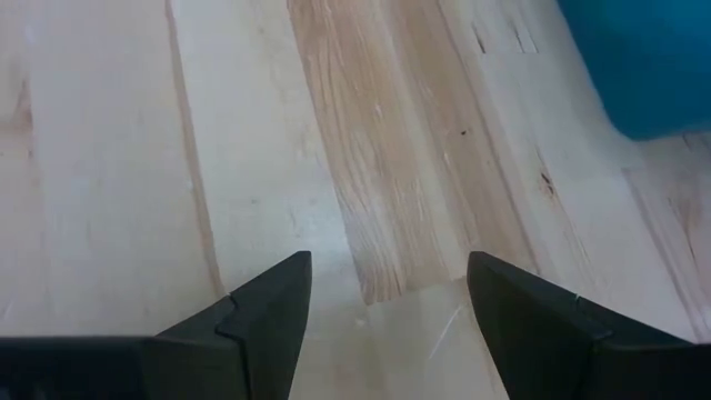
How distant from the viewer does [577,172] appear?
0.574ft

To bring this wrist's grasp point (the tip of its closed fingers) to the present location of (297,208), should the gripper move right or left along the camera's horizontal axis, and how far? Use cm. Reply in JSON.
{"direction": "left", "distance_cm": 3.1}

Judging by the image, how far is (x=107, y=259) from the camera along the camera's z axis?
0.104 m

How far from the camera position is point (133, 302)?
10.3cm

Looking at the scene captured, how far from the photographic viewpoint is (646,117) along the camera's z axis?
0.179 m

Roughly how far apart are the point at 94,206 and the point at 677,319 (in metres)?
0.243

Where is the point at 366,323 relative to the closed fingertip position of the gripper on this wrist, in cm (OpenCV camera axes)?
(-0.7, 2.2, 1.3)

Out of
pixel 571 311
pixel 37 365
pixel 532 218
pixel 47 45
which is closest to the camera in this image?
pixel 37 365

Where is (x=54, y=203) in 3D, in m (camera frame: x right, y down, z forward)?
(-0.088, 0.000, 0.104)

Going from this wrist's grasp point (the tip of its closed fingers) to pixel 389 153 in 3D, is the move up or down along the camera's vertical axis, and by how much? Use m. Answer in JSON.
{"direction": "up", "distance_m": 0.038}

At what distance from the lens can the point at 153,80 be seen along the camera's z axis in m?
0.123

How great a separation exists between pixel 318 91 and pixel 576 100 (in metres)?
0.141

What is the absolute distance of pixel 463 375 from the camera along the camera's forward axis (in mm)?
128

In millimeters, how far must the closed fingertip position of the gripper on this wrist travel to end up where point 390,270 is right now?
22

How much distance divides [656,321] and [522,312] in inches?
5.37

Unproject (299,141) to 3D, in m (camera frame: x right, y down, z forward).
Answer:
(-0.021, -0.023, 0.134)

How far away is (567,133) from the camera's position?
0.593 feet

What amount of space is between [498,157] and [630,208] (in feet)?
0.261

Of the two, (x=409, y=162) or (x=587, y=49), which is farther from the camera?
(x=587, y=49)

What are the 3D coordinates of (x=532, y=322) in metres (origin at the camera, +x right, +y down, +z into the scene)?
(0.036, 0.025, 0.074)

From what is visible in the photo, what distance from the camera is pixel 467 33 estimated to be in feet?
0.586

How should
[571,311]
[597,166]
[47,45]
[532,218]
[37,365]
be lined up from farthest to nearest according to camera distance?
[597,166] > [532,218] > [47,45] > [571,311] > [37,365]

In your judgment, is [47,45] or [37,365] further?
[47,45]

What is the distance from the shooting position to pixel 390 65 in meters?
0.158

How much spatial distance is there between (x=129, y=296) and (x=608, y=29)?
0.792 feet

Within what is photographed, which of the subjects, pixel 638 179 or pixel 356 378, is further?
pixel 638 179

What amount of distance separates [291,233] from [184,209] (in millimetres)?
35
